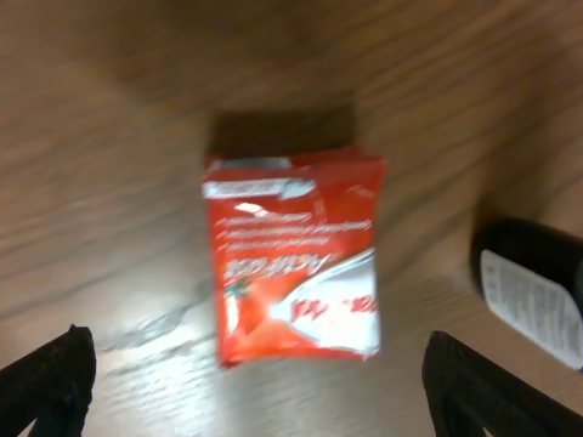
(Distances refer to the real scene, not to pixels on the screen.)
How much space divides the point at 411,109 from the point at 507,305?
97 mm

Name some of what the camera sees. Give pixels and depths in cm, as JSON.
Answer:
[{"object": "white label", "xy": [560, 298], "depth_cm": 15.3}]

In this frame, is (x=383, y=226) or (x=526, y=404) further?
(x=383, y=226)

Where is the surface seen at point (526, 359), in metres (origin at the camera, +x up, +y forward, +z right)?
(-0.079, 0.230, 0.130)

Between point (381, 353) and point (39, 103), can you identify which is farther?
point (381, 353)

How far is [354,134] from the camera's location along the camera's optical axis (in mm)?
180

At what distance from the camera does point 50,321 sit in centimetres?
17.8

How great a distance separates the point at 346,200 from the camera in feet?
0.507

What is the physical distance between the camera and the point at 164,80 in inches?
6.33

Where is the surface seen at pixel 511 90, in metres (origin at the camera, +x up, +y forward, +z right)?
(0.059, 0.187, 0.100)

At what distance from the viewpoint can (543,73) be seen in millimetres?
188

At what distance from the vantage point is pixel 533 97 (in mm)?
190

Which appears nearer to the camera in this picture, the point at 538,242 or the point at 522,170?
the point at 538,242

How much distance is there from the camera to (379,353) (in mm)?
212

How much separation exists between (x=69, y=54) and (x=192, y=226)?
0.088 metres

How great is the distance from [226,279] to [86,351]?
0.228 ft

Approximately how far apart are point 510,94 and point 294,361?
0.540ft

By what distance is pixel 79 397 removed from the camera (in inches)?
3.31
